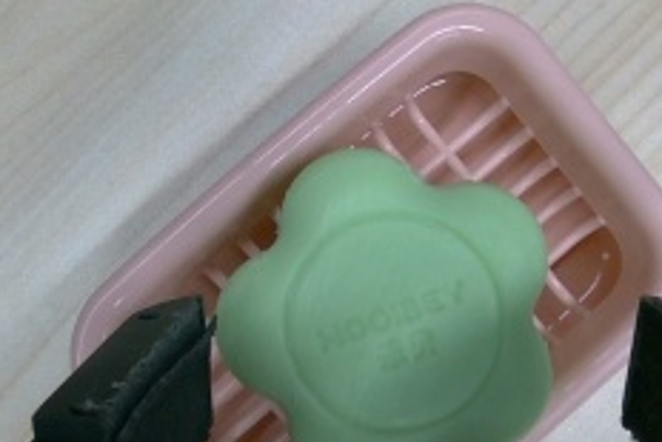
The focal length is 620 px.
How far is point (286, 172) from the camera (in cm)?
12.9
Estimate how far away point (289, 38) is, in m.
0.157
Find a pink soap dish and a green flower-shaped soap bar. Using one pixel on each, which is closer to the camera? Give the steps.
Pink soap dish: at (463, 101), depth: about 14.9 cm
Green flower-shaped soap bar: at (380, 332), depth: about 10.8 cm
Comparison: 10.8 < 14.9
Closer: green flower-shaped soap bar
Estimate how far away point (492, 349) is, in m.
0.109
